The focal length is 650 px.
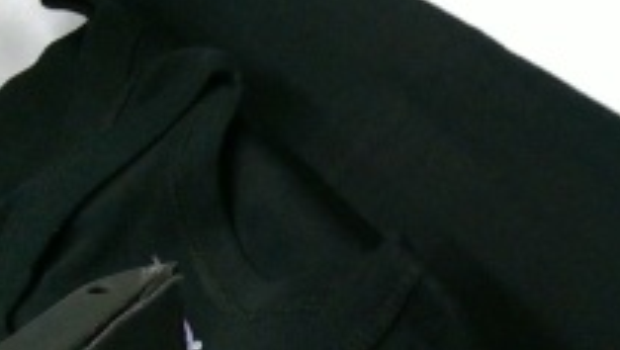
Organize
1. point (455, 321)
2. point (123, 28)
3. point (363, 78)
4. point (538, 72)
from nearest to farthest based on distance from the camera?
1. point (455, 321)
2. point (538, 72)
3. point (363, 78)
4. point (123, 28)

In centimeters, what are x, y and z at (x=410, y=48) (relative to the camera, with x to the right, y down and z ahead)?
(3.8, -4.6, 24.1)

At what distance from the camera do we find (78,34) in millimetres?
331

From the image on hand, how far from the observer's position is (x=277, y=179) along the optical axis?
0.231 metres

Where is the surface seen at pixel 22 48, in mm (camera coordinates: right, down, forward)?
(-134, -59, 347)

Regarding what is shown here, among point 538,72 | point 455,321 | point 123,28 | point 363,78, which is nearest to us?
point 455,321

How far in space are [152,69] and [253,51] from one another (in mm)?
39

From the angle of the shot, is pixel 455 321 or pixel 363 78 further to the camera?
pixel 363 78

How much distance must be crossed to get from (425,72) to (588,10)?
63 mm

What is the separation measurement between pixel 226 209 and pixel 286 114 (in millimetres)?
43

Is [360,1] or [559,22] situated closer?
[559,22]

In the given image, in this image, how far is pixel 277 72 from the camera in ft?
0.859

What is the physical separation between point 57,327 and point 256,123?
0.177 metres

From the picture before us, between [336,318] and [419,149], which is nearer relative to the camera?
[336,318]

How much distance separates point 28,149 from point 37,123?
14 mm

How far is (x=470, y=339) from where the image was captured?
0.169 meters

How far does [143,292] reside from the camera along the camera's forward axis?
0.280 ft

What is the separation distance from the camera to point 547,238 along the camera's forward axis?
179mm

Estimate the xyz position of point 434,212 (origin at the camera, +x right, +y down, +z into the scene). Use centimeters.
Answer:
(3.9, 1.2, 20.0)

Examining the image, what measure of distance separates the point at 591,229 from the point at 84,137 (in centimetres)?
20.4

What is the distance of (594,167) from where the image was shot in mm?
185

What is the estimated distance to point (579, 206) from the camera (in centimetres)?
18.0

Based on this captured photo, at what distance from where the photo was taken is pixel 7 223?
266 millimetres
